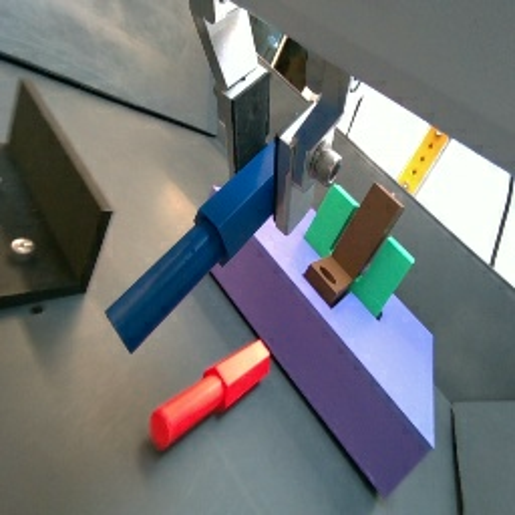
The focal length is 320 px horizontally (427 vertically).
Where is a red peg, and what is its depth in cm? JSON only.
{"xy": [232, 379], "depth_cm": 19.5}
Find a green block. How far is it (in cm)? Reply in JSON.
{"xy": [336, 208], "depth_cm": 33.3}
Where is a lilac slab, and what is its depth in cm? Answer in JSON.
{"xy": [369, 379], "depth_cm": 23.0}
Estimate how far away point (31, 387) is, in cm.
14.5
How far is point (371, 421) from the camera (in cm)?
23.1
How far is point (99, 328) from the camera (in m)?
0.19
